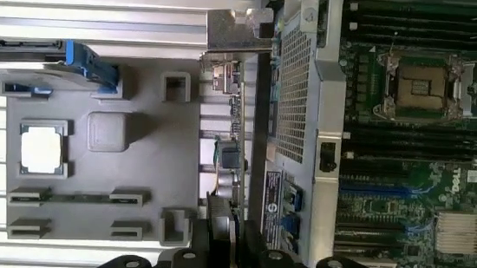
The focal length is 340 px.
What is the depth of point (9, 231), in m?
0.365
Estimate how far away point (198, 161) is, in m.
0.392
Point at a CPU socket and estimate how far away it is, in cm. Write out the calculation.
Pixel: (421, 84)
Endpoints: (384, 86), (459, 91)
Apparent size = sqrt((459 - 384)^2 + (91 - 86)^2) = 75 px
Actual size: about 8.2 cm
Distance from the camera = focal length * actual size / apparent size = 340 * 8.2 / 75 = 37.2 cm
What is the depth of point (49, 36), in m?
0.392
